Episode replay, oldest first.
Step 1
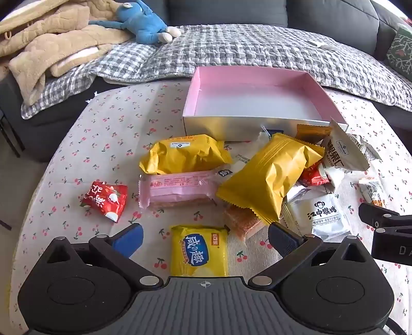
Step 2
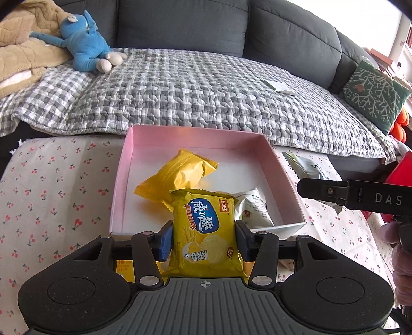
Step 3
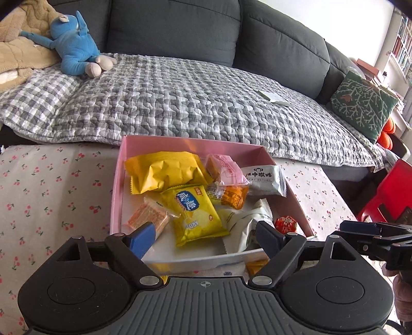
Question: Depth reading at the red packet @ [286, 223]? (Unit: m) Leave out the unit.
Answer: 0.234

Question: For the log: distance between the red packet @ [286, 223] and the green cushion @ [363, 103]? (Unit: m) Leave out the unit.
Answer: 1.055

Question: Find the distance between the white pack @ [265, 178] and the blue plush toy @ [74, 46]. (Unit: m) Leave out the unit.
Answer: 0.632

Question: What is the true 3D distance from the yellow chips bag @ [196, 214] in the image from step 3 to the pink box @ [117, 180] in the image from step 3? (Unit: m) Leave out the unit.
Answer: 0.105

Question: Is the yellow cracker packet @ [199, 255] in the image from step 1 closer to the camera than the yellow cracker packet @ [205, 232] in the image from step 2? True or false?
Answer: false

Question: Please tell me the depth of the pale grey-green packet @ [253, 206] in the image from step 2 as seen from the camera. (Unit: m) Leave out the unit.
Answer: 0.237

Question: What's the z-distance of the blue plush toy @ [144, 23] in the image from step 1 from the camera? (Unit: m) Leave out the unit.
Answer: 0.523

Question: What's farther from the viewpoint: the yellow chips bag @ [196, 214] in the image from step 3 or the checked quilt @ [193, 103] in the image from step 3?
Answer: checked quilt

